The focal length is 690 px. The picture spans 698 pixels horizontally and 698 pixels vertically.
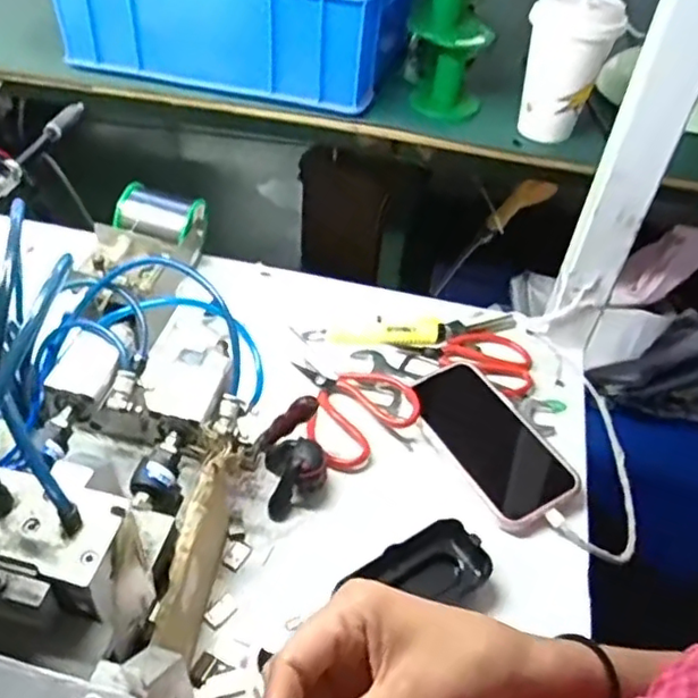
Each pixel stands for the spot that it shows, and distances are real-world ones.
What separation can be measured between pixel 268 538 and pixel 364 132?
386 mm

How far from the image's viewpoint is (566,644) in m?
0.31

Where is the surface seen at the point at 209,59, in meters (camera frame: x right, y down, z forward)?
(-0.144, -0.298, 0.704)

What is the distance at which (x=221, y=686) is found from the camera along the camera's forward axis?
0.42 meters

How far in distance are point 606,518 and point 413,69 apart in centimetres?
51.2

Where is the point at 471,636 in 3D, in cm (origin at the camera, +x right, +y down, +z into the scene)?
(4.9, 11.6, 27.7)

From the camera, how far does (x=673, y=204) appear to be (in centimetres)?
79.7

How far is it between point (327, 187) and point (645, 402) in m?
0.86

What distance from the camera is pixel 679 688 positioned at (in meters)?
0.27

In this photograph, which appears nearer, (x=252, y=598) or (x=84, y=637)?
(x=84, y=637)

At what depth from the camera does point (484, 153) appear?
25.60 inches

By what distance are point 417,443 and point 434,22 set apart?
391 mm

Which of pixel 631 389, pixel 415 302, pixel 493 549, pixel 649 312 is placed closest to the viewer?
pixel 493 549

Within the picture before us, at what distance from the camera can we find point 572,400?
2.005 ft

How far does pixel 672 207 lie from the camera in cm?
80.1

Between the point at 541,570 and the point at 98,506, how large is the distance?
13.00 inches

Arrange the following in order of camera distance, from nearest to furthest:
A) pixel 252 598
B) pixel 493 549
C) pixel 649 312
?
pixel 252 598, pixel 493 549, pixel 649 312

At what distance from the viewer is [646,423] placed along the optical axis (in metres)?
1.06

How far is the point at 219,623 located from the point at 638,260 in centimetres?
70.5

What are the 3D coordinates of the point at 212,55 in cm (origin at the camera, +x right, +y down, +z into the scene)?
(-13.9, -29.9, 69.6)

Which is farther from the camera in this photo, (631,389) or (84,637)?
(631,389)

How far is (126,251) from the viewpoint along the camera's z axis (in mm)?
595

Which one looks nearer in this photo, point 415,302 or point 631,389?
point 415,302
